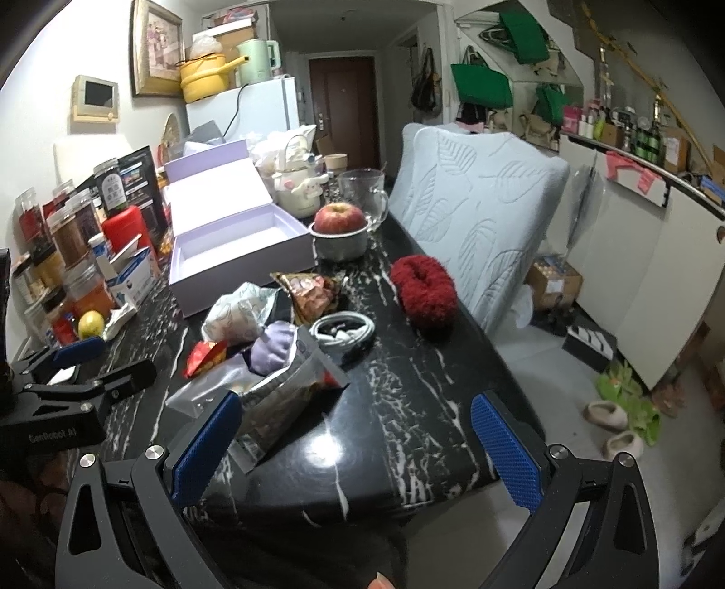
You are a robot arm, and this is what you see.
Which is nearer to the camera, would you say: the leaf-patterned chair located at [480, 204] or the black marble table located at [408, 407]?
The black marble table.
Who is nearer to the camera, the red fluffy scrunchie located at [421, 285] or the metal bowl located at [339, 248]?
The red fluffy scrunchie.
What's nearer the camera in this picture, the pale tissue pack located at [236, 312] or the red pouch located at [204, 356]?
The red pouch.
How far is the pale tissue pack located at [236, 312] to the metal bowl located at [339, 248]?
7.4 in.
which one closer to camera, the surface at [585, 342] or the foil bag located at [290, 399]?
The foil bag located at [290, 399].
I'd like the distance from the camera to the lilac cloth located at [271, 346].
10.2 in.
